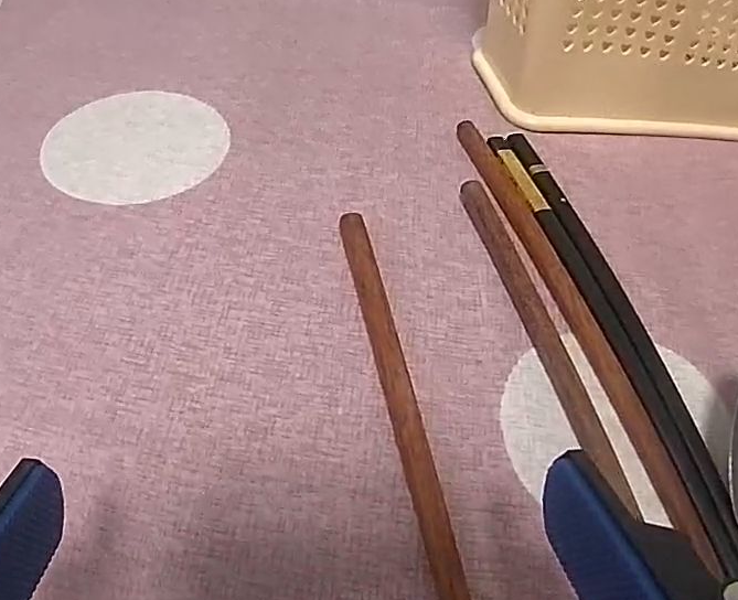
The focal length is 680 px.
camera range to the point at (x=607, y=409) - 17.4 centimeters
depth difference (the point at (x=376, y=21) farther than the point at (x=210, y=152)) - 7.9 centimeters
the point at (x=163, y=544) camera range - 13.8 centimeters
